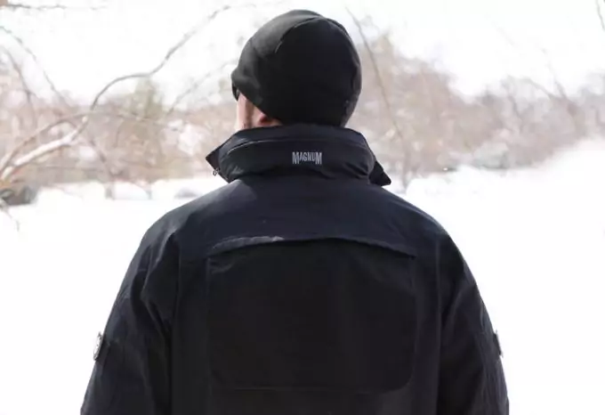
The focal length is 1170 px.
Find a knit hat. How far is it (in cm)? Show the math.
Location: (301, 70)
Endpoints: (241, 54), (360, 85)
Size in pixels = √((360 - 241)² + (85 - 54)²) = 123 px
Physical size ≈ 20.4 cm
Distance from the camera = focal length · physical size / size in pixels = 1170 · 20.4 / 123 = 194.0 cm
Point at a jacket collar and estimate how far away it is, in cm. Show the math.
Location: (297, 153)
Endpoints: (212, 151), (375, 158)
Size in pixels = √((375 - 212)² + (158 - 151)²) = 163 px
Physical size ≈ 26.5 cm
Distance from the camera = focal length · physical size / size in pixels = 1170 · 26.5 / 163 = 190.2 cm
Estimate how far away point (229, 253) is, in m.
1.85
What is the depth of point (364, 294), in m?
1.87
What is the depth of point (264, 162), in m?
1.88
